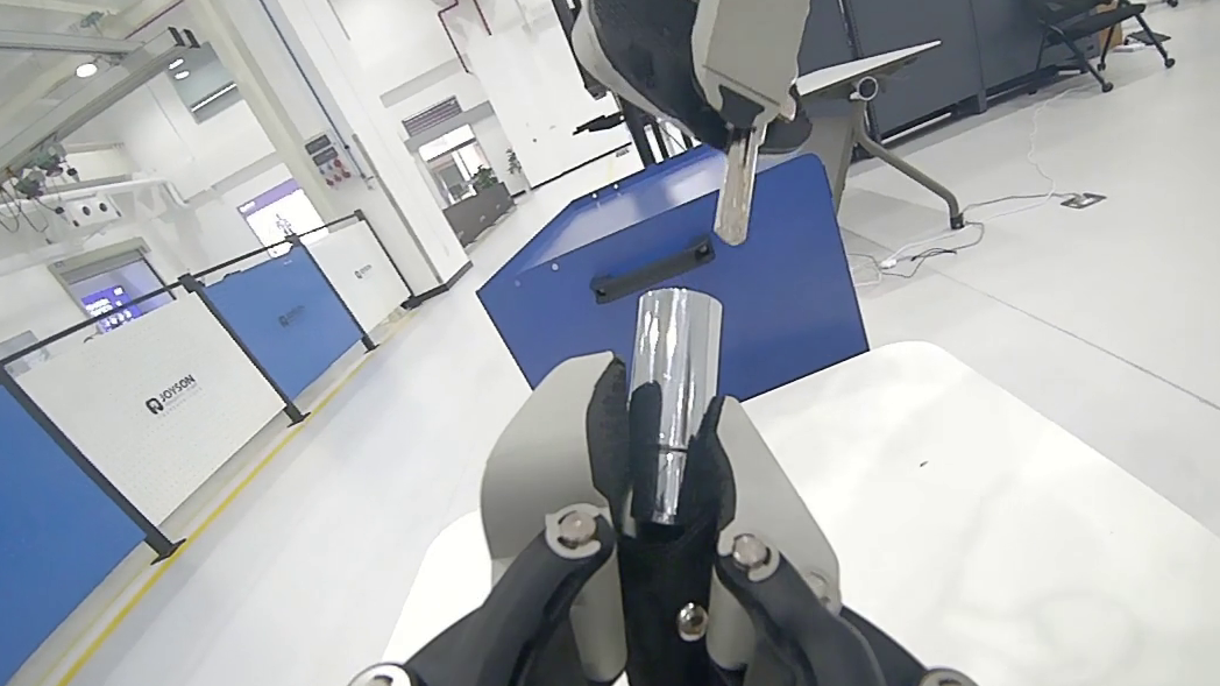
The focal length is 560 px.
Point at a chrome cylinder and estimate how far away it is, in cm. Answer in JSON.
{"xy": [678, 340], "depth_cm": 13.0}
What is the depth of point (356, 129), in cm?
485.0
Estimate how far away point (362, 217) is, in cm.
565.1
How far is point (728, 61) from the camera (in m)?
0.113
